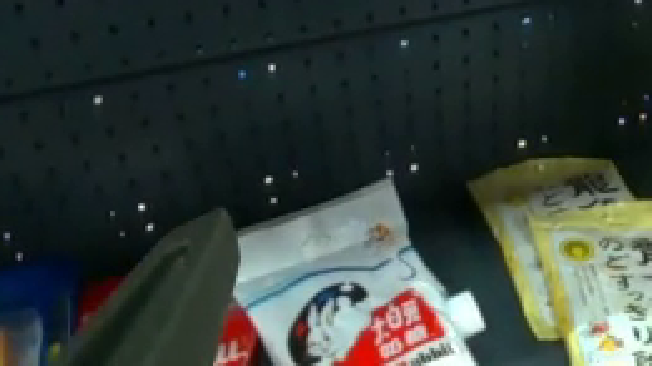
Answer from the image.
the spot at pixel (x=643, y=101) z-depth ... 71 cm
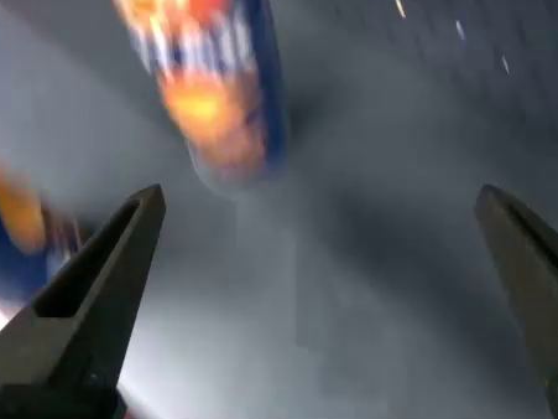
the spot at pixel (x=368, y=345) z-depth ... 22 cm
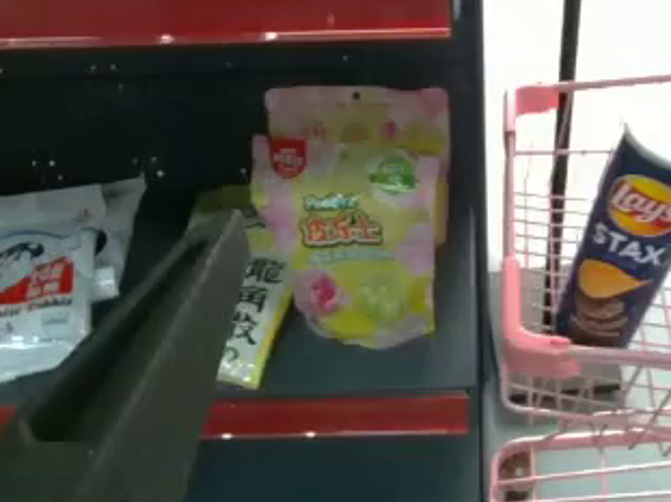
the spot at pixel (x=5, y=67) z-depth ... 82 cm
